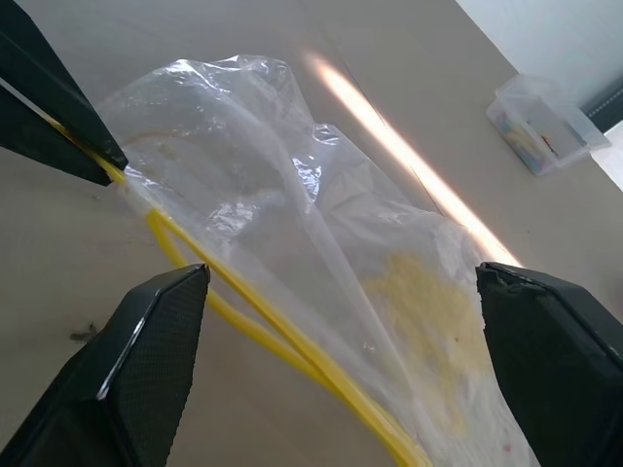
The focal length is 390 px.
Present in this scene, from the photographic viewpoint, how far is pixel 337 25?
0.329 m

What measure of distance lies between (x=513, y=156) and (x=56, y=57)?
1.226ft

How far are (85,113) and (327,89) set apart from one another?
0.621 ft

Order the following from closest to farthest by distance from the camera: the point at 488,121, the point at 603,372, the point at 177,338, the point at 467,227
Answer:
1. the point at 603,372
2. the point at 177,338
3. the point at 467,227
4. the point at 488,121

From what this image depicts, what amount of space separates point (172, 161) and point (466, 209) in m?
0.206

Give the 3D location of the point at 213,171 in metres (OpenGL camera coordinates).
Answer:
(-0.037, 0.024, -0.152)

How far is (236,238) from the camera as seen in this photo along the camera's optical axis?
0.139m

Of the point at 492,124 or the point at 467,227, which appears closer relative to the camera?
the point at 467,227

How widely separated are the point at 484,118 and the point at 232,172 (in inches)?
12.56

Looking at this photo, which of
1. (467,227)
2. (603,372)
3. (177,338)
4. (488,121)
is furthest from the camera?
(488,121)

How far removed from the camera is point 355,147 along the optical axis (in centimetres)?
22.1

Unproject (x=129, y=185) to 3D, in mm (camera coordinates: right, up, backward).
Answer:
(-55, 15, -119)

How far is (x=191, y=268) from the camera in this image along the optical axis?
0.096m

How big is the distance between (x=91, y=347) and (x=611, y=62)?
3.152 feet

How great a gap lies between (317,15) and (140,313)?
1.063ft

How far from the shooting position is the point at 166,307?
7.5 cm

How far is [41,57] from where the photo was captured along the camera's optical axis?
9.5 centimetres

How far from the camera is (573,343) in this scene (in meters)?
0.063

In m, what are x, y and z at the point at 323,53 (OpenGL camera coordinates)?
(0.014, 0.137, -0.290)

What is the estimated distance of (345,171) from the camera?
0.670 feet

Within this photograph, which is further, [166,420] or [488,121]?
[488,121]

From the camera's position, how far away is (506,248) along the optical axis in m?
0.266
